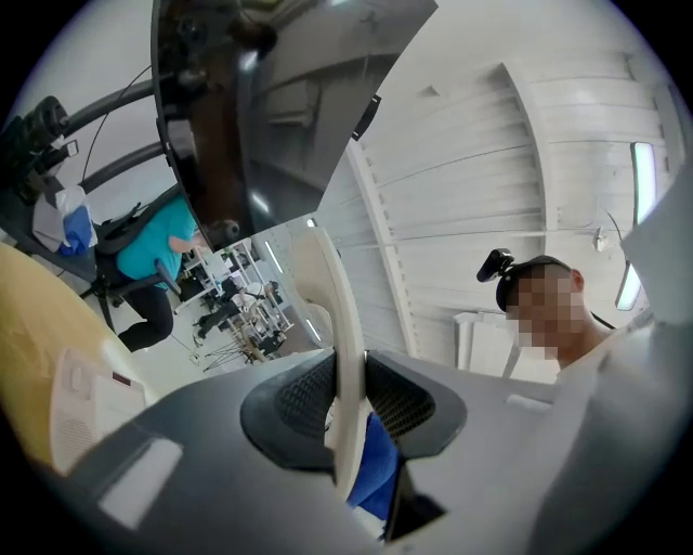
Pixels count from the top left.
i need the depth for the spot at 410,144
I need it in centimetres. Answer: It's about 143.6 cm away.
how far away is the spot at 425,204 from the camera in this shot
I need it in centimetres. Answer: That's 169.3 cm.
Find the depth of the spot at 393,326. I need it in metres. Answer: It's about 3.130 m away.
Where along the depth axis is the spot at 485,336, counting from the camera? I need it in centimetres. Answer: Around 155.8 cm.
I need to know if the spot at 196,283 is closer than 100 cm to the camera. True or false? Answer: False
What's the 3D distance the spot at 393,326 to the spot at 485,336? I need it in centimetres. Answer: About 177.6 cm, straight-line.
